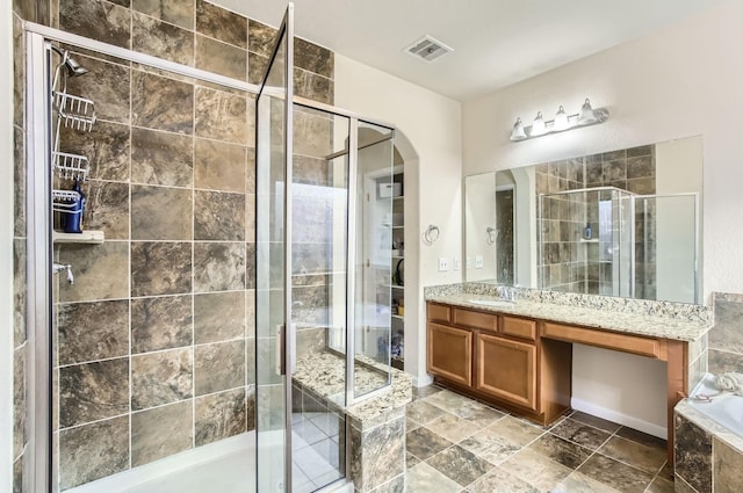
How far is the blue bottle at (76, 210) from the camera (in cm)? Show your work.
Endpoints: (77, 180), (71, 233)
Physical size ≈ 25.7 cm
Apparent size = √((77 − 71)² + (233 − 180)²) = 53 px
Focal length ≈ 340 px
Distance from the camera = focal length × physical size / apparent size = 340 × 25.7 / 53 = 164.9 cm
